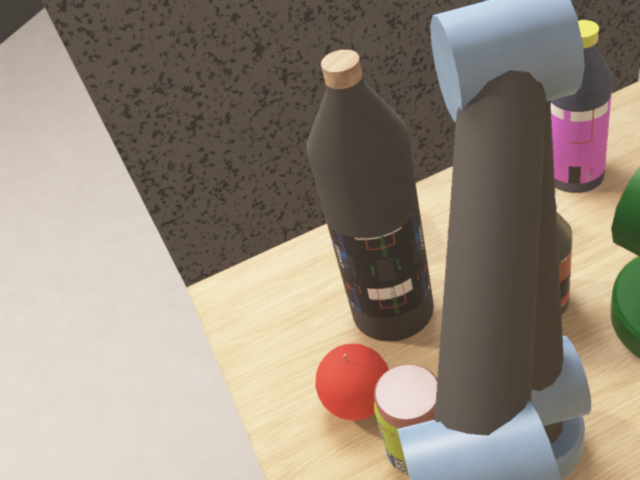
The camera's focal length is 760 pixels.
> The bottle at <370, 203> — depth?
64.0 cm
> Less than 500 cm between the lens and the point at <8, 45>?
Yes
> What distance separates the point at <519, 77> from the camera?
41.5 cm
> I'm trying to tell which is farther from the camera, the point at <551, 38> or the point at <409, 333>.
The point at <409, 333>
